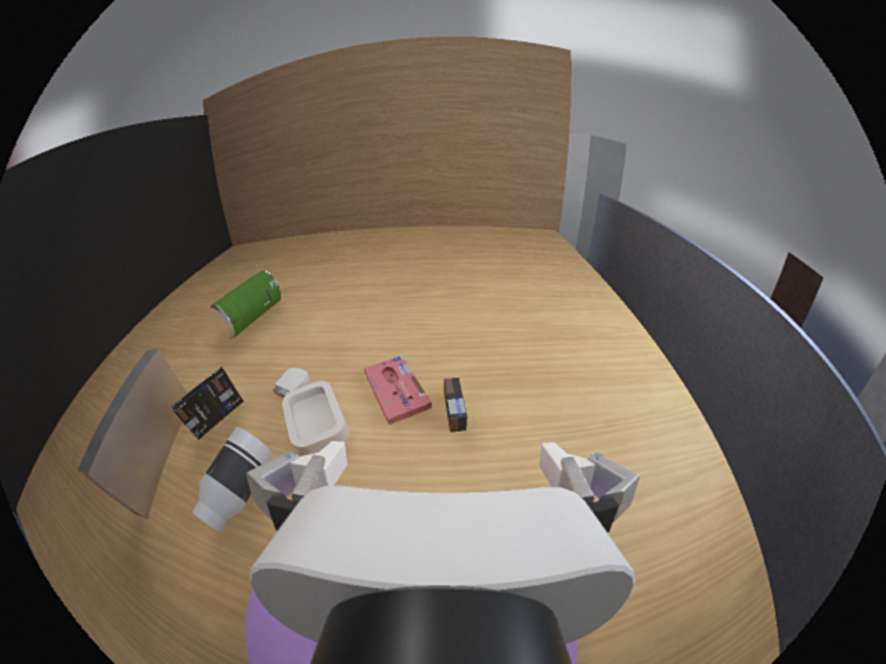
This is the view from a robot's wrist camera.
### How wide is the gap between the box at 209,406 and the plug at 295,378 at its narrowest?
4.4 cm

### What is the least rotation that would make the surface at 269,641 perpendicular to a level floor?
77°

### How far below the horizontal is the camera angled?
37°

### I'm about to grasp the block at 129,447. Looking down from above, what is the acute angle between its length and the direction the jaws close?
81°

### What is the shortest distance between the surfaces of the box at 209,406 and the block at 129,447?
3.7 cm

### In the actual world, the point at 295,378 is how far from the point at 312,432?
8.1 cm

